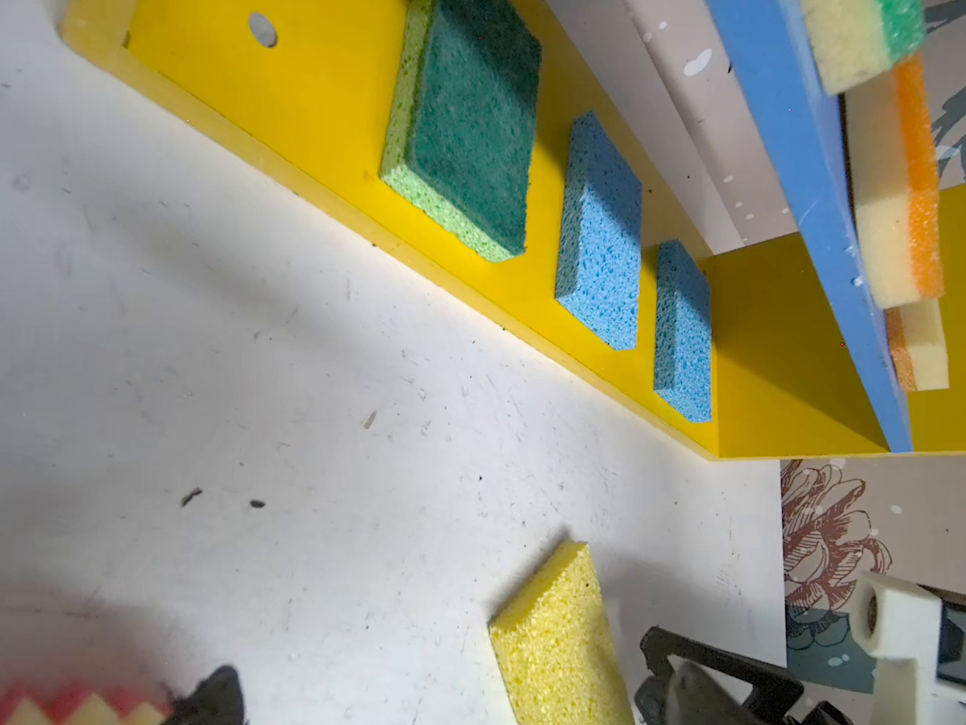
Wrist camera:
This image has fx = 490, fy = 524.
Suppose you list the objects from nearest to farthest relative to the camera. Is the dark green sponge at (459, 146) listed later than the light blue sponge at (600, 228)?

no

Looking from the bottom of the picture upward, is the yellow sponge at (552, 638) seen later than the light blue sponge at (600, 228)?

no

